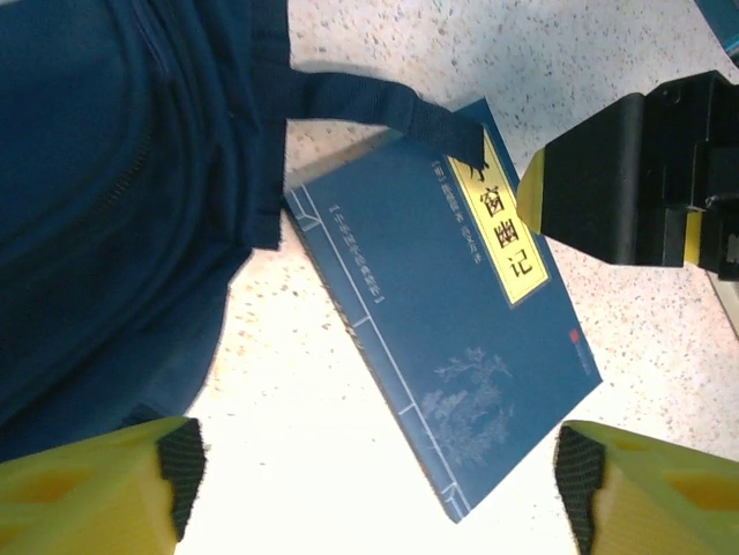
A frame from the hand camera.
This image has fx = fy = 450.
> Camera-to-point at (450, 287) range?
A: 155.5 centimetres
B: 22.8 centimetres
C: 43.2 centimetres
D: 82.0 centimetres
B
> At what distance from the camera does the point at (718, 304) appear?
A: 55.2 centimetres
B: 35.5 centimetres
B
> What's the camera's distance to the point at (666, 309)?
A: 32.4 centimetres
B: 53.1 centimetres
A
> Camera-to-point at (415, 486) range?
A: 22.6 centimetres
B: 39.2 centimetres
A
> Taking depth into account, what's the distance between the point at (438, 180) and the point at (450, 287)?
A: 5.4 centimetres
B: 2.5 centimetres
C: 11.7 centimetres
A
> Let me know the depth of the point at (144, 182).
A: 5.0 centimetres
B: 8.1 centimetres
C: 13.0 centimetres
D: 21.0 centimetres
C
